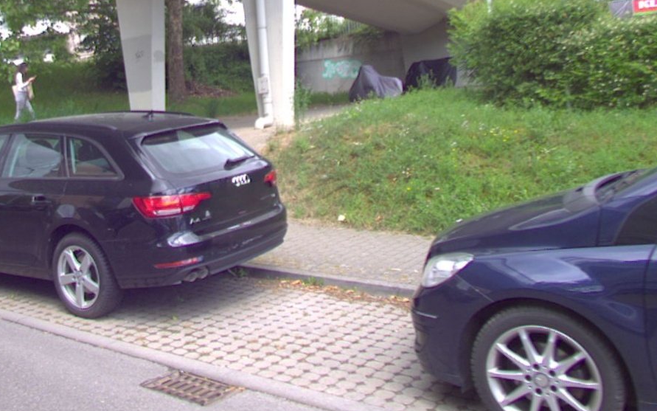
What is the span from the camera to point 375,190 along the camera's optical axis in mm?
8739

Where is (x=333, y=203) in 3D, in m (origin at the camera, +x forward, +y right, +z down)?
(8.83, 0.05, -0.03)

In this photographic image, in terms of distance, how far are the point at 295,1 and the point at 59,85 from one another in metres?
20.4

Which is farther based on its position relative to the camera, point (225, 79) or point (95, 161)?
point (225, 79)

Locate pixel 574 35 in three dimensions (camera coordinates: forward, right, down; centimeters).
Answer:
(956, 295, -204)

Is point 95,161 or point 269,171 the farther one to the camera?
point 269,171

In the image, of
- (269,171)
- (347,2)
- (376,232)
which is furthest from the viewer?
(347,2)

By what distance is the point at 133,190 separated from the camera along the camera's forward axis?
5129mm

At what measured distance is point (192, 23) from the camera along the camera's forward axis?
1174 inches

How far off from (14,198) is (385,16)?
22.5 metres

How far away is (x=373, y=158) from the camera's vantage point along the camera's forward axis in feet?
30.6

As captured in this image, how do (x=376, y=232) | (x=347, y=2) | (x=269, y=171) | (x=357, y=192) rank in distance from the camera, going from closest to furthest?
1. (x=269, y=171)
2. (x=376, y=232)
3. (x=357, y=192)
4. (x=347, y=2)

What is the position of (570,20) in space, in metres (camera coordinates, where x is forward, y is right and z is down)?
(9.65, 2.94, -2.25)

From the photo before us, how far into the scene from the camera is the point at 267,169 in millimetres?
5827

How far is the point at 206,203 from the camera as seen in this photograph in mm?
5262

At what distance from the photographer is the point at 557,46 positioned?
967cm

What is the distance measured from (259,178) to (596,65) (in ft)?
17.8

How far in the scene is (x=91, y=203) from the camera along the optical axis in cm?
507

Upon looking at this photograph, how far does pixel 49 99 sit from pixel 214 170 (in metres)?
25.2

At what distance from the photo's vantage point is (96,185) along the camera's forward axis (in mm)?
5100

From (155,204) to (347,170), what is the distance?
4.42 meters

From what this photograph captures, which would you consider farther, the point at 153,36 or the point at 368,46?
the point at 368,46

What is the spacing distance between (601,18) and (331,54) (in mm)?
25606
